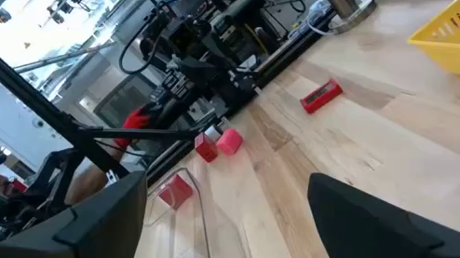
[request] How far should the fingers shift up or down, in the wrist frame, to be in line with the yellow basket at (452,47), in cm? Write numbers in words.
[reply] Up: three centimetres.
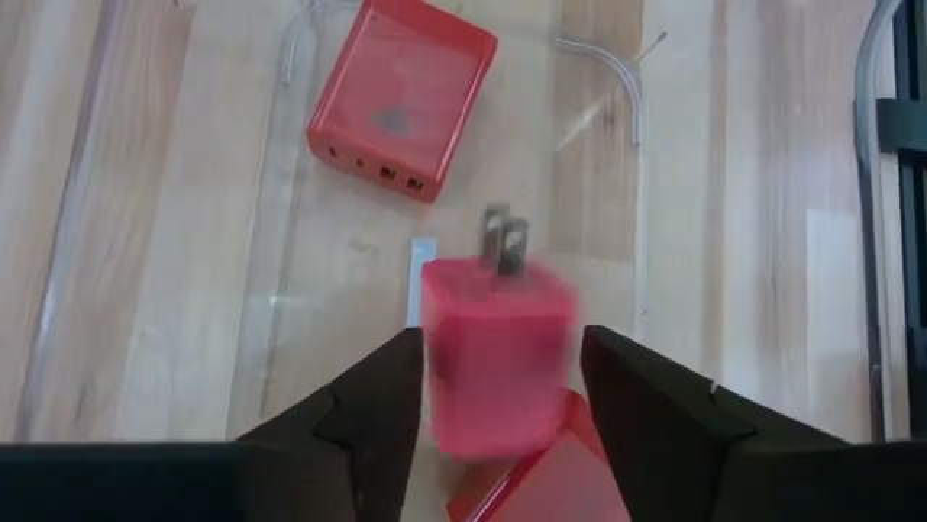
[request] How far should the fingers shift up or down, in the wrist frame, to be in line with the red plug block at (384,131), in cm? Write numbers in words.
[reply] Up: five centimetres.
